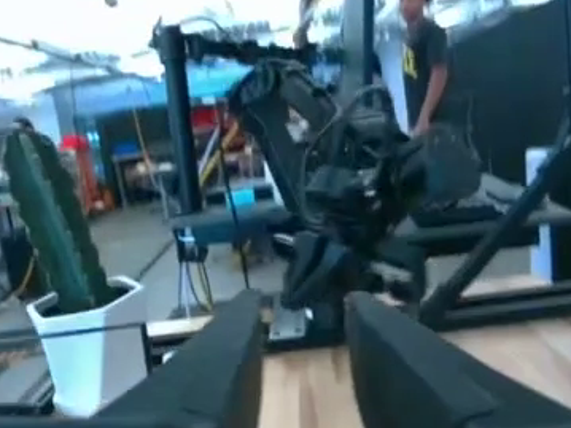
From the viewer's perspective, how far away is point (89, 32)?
4.044 m

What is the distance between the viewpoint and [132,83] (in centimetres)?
425.8

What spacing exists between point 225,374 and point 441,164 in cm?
46.1

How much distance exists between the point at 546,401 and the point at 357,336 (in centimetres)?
3.7

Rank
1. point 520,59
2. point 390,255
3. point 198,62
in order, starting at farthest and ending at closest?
point 520,59
point 198,62
point 390,255

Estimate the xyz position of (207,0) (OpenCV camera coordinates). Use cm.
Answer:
(-62.2, -168.6, 406.8)

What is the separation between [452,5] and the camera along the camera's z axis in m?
3.933

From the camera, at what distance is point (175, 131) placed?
0.997 m

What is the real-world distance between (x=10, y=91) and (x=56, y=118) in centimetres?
41.1

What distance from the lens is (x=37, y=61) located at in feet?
13.361

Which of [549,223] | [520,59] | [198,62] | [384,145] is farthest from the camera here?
[520,59]

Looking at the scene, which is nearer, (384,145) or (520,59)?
(384,145)

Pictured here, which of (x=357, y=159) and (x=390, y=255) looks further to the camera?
(x=357, y=159)

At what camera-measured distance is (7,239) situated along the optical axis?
349.9cm

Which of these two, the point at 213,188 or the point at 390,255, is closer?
the point at 390,255

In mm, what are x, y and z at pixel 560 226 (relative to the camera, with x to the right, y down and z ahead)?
(463, 22, 890)

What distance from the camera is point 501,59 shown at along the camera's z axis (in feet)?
10.081

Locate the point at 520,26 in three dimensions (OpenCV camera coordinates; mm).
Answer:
(1362, -1089, 3065)

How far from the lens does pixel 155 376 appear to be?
68 millimetres

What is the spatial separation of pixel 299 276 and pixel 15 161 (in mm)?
345

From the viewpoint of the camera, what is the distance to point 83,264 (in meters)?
0.610

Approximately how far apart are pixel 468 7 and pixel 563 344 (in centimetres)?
385.0

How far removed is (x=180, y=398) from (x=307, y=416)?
529 mm
